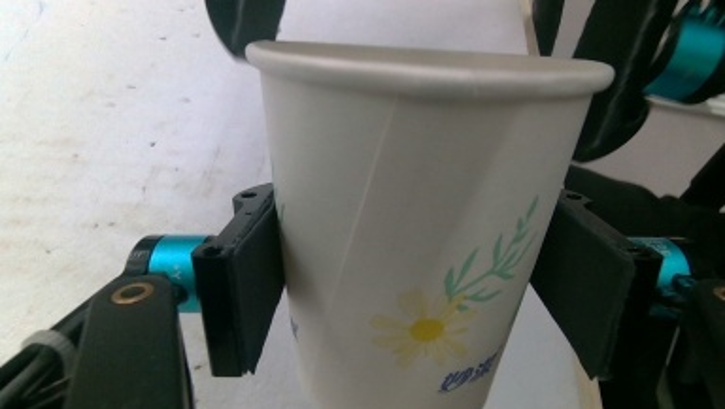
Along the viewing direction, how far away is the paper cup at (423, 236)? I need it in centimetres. Measured from the camera, the paper cup at (423, 236) is 6.7 centimetres away.
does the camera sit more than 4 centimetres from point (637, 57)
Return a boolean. true
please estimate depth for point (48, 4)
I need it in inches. Seen from the camera, point (48, 4) lies at a depth of 10.2 inches.
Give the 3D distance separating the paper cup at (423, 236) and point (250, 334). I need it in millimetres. The distance of the paper cup at (423, 236) from point (250, 334) is about 40 millimetres.
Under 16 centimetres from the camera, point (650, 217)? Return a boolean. false
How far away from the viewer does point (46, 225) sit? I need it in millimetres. The distance between the lens and point (46, 225) is 180 millimetres.
